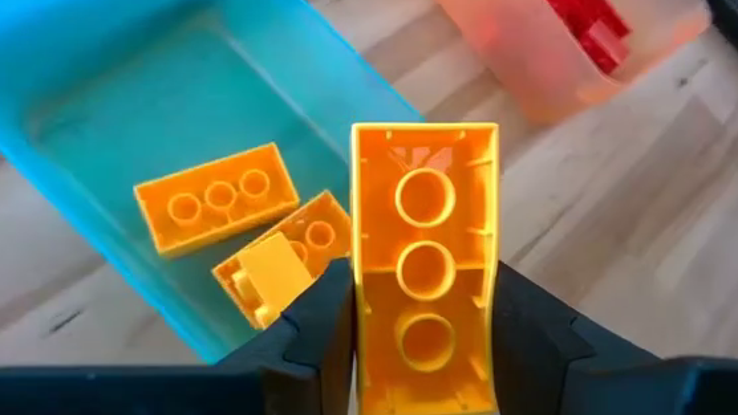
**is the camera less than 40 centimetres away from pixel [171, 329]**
Yes.

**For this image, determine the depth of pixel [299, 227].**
20 centimetres.

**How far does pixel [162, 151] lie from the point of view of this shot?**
22 centimetres.

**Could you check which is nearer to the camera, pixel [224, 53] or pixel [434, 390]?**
Pixel [434, 390].

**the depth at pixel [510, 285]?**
9 centimetres.

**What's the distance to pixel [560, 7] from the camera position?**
30 centimetres.

